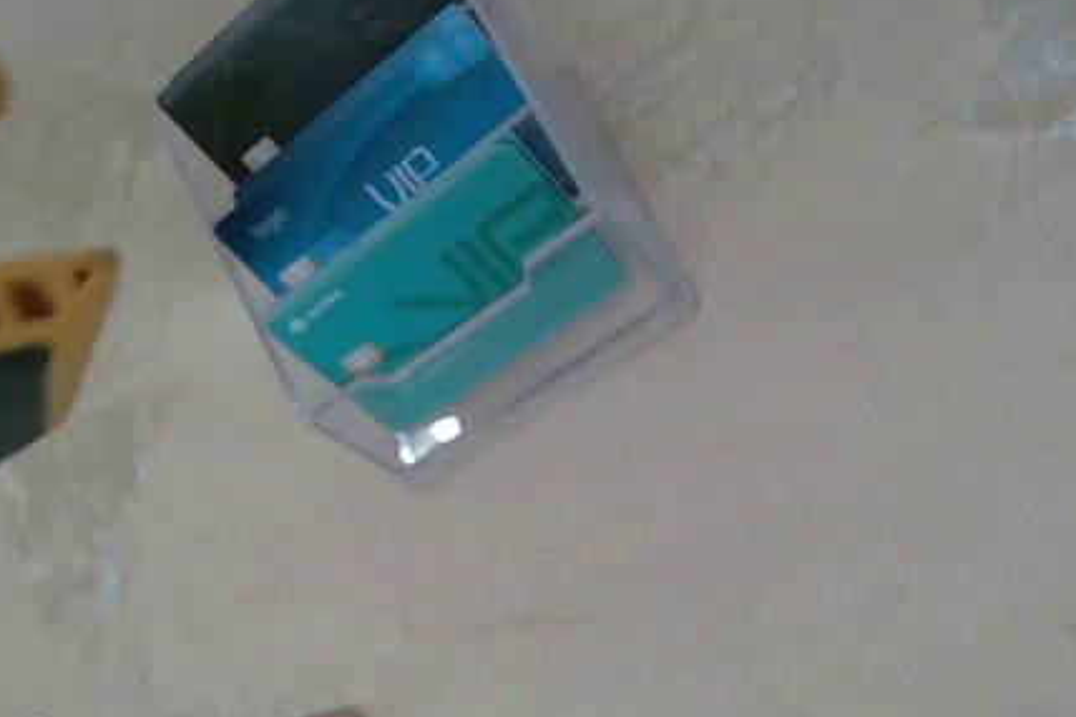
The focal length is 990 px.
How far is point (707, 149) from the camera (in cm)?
27.8
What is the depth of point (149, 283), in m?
0.385
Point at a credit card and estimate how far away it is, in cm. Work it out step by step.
Location: (393, 134)
Opposite edges: (242, 260), (493, 51)
Size in pixels = √((493 - 242)² + (260 - 51)²) = 327 px
Real size ≈ 9.3 cm
Depth = focal length × real size / size in pixels = 990 × 9.3 / 327 = 28.2 cm
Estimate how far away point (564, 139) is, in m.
0.253
